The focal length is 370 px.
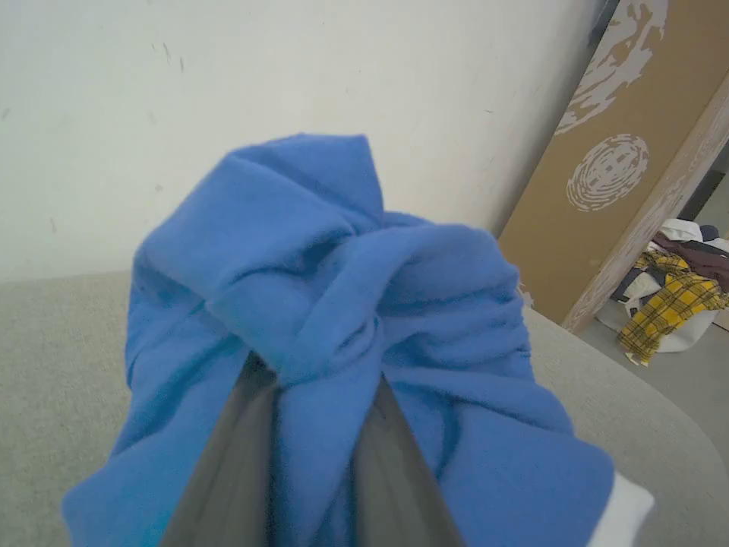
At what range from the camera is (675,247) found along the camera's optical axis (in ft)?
4.27

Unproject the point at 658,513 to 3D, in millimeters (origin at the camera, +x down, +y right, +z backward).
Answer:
(183, 223, -301)

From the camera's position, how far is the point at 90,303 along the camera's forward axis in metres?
0.30

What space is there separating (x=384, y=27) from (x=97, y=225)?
501mm

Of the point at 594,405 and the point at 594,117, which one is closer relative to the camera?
the point at 594,405

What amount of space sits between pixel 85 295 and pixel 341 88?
17.87 inches

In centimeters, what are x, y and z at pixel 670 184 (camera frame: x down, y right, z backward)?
(-19.7, 67.9, -88.4)

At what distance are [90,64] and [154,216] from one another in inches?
7.61

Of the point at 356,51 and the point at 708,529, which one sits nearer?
the point at 708,529

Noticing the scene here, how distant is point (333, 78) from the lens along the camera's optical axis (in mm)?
554

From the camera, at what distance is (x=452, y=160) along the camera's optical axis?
84.5 centimetres

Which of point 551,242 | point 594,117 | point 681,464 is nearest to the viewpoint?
point 681,464

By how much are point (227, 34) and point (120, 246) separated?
308mm

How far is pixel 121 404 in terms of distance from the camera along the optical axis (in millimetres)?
222

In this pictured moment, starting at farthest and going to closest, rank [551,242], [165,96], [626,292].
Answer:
[626,292] → [551,242] → [165,96]

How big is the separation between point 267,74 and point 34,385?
0.44 meters

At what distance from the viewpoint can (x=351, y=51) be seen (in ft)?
1.80

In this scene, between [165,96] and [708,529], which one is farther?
[165,96]

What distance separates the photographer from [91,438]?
0.649 feet

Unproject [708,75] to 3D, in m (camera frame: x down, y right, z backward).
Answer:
(-0.359, 0.623, -0.704)

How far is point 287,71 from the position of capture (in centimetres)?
50.2

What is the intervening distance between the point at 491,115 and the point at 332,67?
446mm

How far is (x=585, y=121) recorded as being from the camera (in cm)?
86.5
